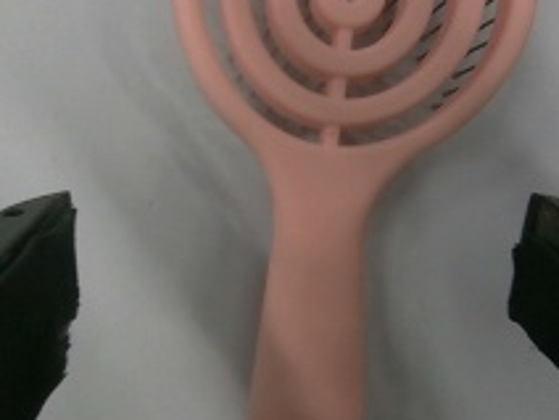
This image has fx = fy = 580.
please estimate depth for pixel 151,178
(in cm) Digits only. 14.0
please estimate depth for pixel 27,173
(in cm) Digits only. 13.6
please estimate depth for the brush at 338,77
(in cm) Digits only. 11.7
